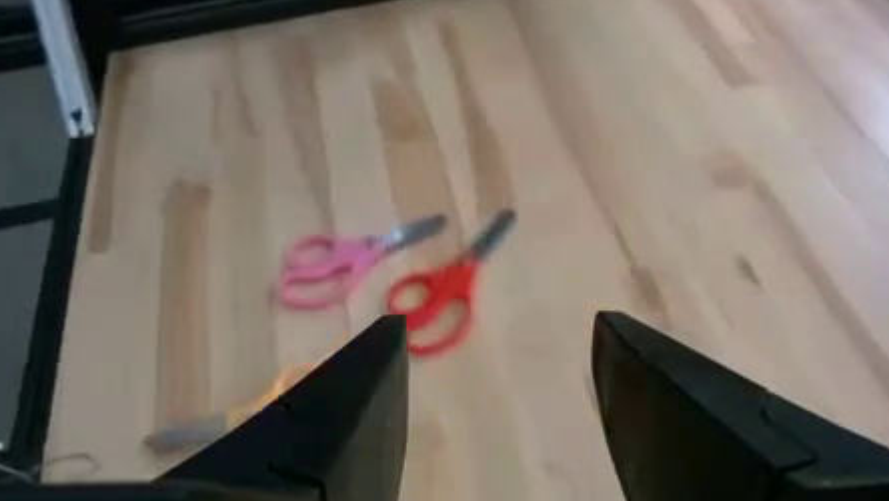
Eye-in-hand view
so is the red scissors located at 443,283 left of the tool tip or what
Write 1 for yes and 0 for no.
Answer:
1
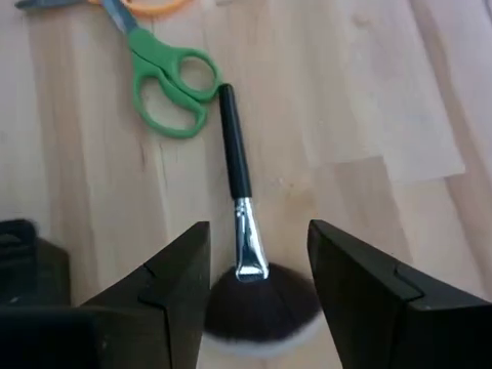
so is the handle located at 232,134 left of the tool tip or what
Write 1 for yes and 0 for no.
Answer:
1
